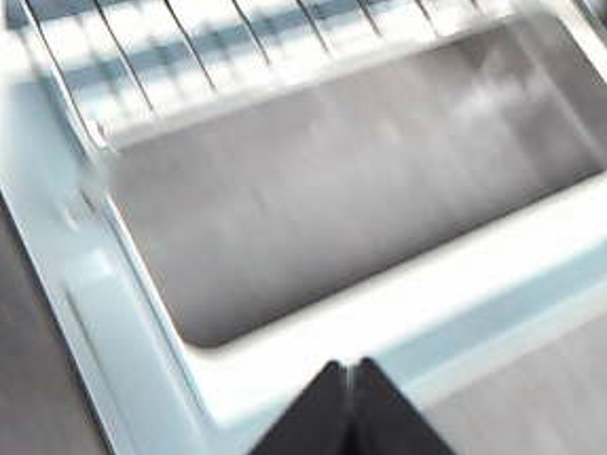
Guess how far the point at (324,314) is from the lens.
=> The depth is 38.7 cm.
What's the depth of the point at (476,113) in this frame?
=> About 45.1 cm.
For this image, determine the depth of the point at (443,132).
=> I'd say 44.1 cm.
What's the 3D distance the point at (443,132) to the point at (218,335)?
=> My estimate is 14.6 cm.
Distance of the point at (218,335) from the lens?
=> That's 37.3 cm.
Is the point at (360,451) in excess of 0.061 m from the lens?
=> yes
